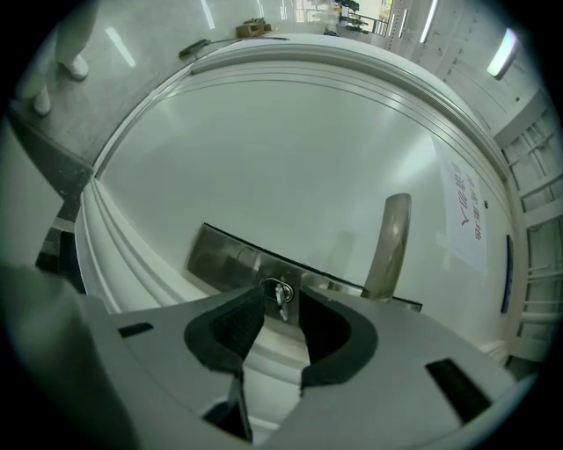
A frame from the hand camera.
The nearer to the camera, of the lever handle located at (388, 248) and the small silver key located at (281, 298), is the lever handle.
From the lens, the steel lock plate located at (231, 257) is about 6.0 inches away.
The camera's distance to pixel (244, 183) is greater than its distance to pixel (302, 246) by 1.1 inches.
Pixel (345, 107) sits 8.7 inches from the camera.
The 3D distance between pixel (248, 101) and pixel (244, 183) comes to 9.6 inches.
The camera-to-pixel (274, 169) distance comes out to 7.2 inches.
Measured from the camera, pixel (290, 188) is 6.9 inches away.
